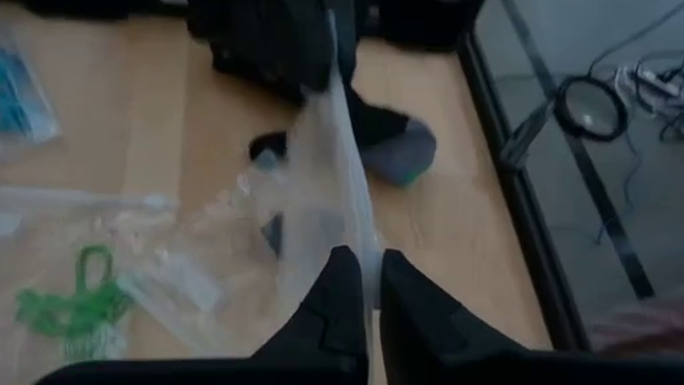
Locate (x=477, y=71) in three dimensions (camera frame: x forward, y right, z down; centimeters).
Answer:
(47.5, 14.7, -13.2)

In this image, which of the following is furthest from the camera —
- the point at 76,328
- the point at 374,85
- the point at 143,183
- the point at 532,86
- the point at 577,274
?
the point at 532,86

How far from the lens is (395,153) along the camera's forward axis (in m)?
0.371

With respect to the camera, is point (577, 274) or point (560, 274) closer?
point (560, 274)

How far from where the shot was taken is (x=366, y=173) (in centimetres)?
39.4

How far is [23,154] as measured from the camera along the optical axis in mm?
319

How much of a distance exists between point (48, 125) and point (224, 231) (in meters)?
0.166

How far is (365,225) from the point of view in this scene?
0.359 ft

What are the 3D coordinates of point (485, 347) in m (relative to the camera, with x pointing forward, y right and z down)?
(0.061, 0.020, 0.022)

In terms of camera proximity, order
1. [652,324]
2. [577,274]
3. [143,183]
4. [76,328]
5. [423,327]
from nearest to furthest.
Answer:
1. [423,327]
2. [76,328]
3. [143,183]
4. [652,324]
5. [577,274]

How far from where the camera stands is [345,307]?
0.241ft

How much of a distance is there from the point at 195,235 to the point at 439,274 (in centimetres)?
20.0

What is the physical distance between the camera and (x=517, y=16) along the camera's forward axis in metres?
1.850

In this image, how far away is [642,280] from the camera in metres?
1.351

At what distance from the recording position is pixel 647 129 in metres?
1.703

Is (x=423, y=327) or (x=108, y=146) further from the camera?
(x=108, y=146)

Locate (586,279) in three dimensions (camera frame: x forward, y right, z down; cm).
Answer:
(130.4, 72.5, 25.9)

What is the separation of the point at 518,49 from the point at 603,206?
69.3 cm

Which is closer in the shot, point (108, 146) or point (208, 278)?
point (208, 278)

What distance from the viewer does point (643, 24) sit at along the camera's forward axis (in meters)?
2.071

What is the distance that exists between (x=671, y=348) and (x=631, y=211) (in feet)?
2.432

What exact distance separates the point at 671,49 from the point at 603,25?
33.6cm

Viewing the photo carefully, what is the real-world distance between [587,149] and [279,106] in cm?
149.0
